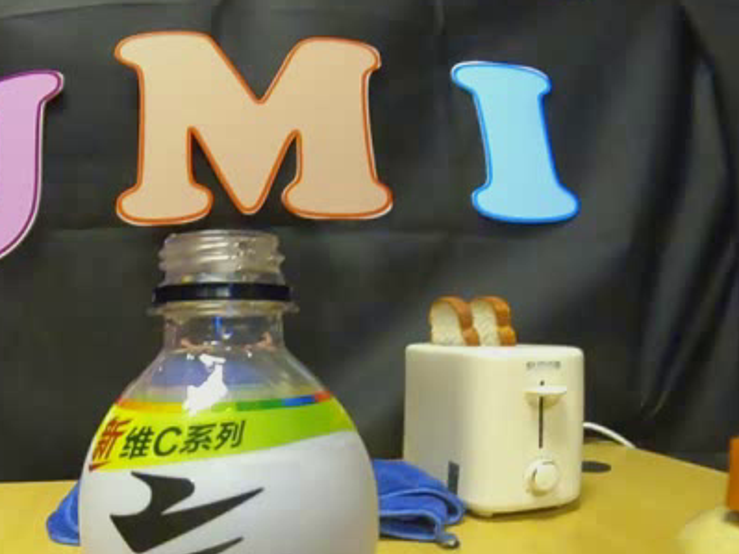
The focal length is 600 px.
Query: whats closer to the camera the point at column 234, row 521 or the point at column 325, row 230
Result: the point at column 234, row 521
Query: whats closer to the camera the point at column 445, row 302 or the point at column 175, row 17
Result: the point at column 445, row 302
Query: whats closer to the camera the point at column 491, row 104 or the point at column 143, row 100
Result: the point at column 143, row 100
